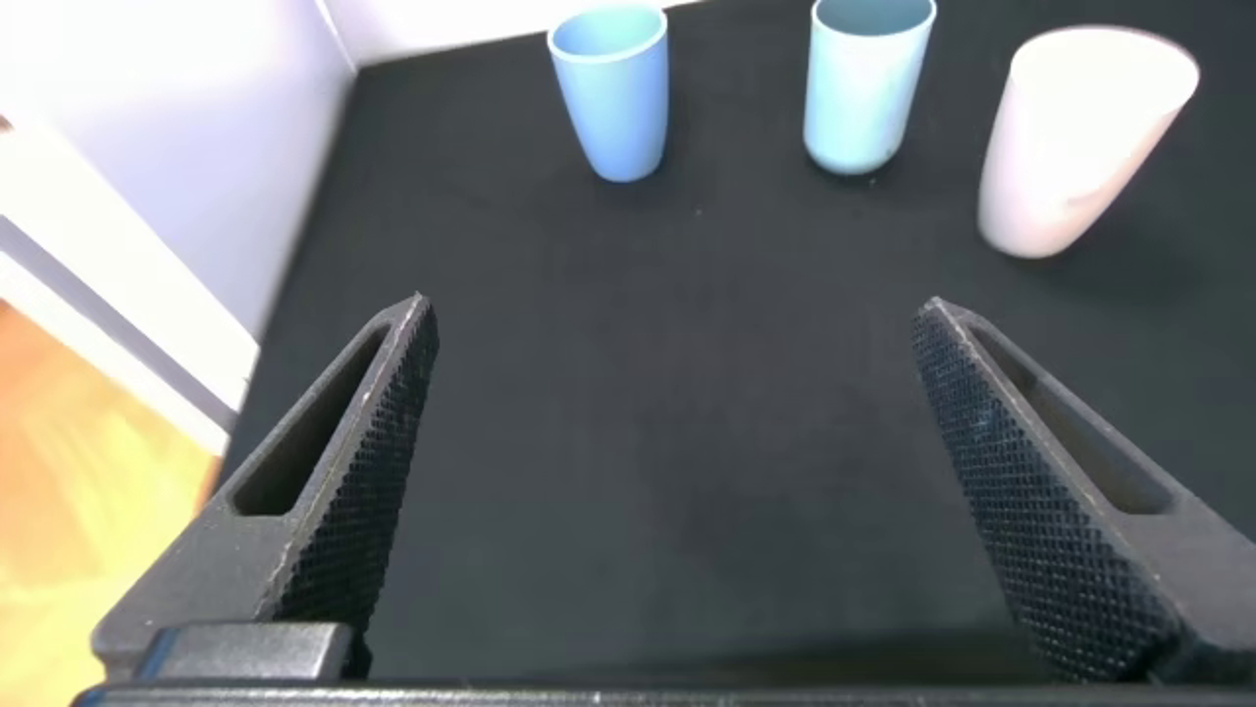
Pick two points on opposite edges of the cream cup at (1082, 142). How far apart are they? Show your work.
Actual size ≈ 7.7 cm
Endpoints: (1005, 86), (1130, 178)
Size in pixels = √((1130 − 1005)² + (178 − 86)²) = 155 px
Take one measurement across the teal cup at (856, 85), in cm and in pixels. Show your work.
Actual size ≈ 6.5 cm
Endpoints: (808, 82), (916, 90)
Size in pixels = √((916 − 808)² + (90 − 82)²) = 108 px
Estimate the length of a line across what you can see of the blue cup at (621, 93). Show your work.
Actual size ≈ 7.1 cm
Endpoints: (562, 93), (668, 93)
Size in pixels = 668 − 562 = 106 px
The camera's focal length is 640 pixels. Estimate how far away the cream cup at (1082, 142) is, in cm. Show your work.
Depth = focal length × actual size ÷ size in pixels = 640 × 7.7 ÷ 155 = 31.8 cm
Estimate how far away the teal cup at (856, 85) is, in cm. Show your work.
Depth = focal length × actual size ÷ size in pixels = 640 × 6.5 ÷ 108 = 38.5 cm
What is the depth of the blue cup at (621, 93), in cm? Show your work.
Depth = focal length × actual size ÷ size in pixels = 640 × 7.1 ÷ 106 = 42.9 cm
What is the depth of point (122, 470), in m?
1.252
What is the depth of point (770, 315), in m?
0.374
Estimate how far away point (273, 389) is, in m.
0.399
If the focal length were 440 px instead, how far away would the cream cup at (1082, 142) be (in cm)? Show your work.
Depth = focal length × actual size ÷ size in pixels = 440 × 7.7 ÷ 155 = 21.9 cm
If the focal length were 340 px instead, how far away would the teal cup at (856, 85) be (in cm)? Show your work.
Depth = focal length × actual size ÷ size in pixels = 340 × 6.5 ÷ 108 = 20.5 cm
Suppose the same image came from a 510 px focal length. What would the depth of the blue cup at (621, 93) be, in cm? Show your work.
Depth = focal length × actual size ÷ size in pixels = 510 × 7.1 ÷ 106 = 34.2 cm
